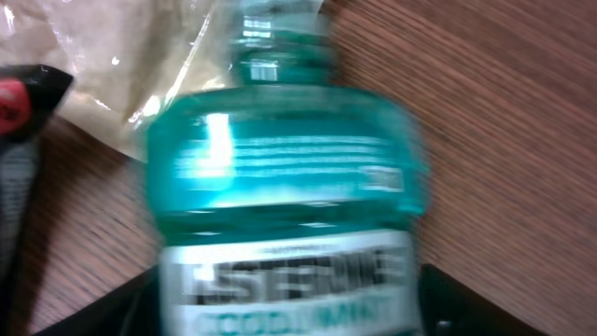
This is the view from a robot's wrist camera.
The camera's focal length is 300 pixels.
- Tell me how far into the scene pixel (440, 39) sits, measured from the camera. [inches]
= 4.7
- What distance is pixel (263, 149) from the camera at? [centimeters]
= 7.0
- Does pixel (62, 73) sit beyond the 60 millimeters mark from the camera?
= yes
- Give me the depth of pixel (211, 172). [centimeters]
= 6.9
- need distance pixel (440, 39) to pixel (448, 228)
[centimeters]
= 7.3
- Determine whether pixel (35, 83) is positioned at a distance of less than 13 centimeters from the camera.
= yes
